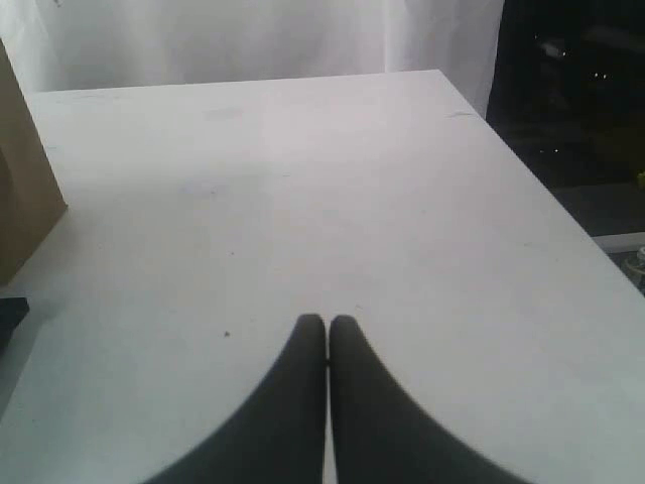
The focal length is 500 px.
Depth of the spot at 82,325 from the viewer? A rough figure will do. Spell it out.

Thirty-five centimetres

Tell me how far into the scene the spot at 546,296 sits, measured from the camera. A rough figure will do. Spell it out.

Thirty-seven centimetres

Could you check if the spot at 441,39 is closer to the camera than 100 centimetres? Return a boolean.

True

The spot at 499,184 nearer to the lens than the spot at 309,21? Return a boolean.

True

How long would a straight line from the spot at 309,21 to the spot at 441,39 be? A rough figure will do. Spell it out.

Twenty-one centimetres

So how far away from us is the spot at 241,317 in this picture? A rough figure will do. Spell it out.

Thirty-six centimetres

Check whether the distance from the camera to the spot at 354,136 is below 40 centimetres. Return a boolean.

False

